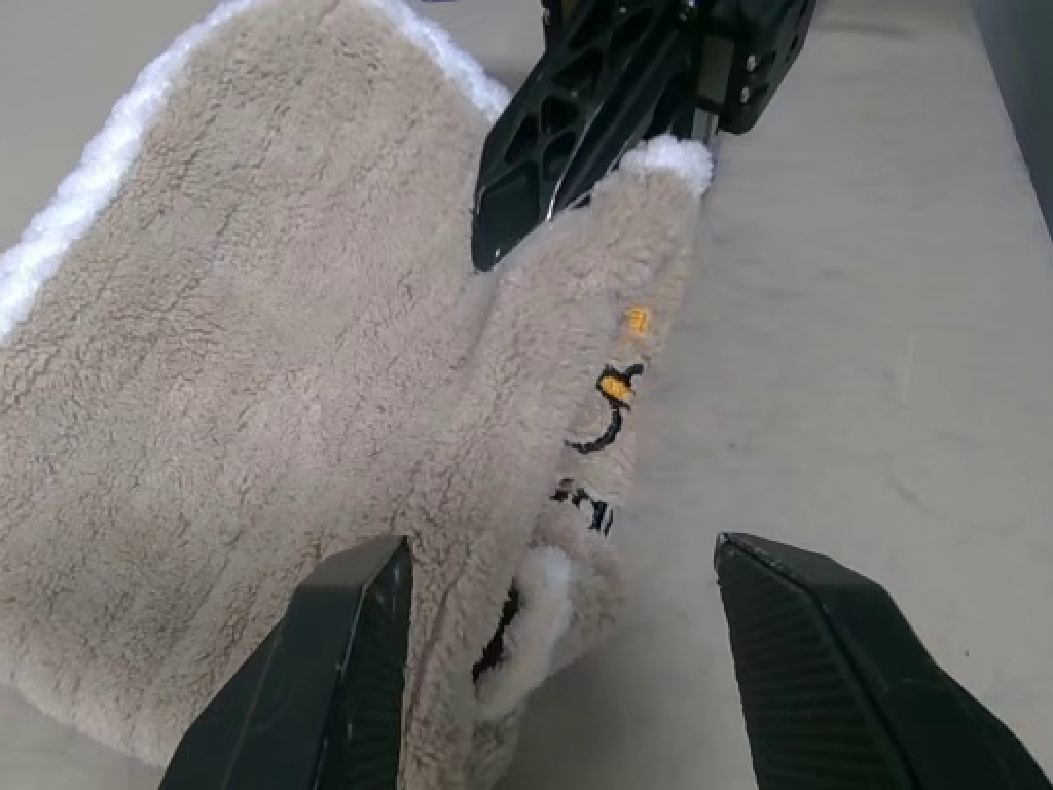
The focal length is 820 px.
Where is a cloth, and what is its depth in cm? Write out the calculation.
Position in the image: (237, 361)
Edges: (6, 253), (610, 545)
Apparent size = sqrt((610 - 6)^2 + (545 - 253)^2) = 671 px
True size: about 11.8 cm
Depth = focal length * true size / apparent size = 820 * 11.8 / 671 = 14.4 cm
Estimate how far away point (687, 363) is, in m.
0.19
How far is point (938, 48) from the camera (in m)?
0.27
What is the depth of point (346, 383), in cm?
15.7
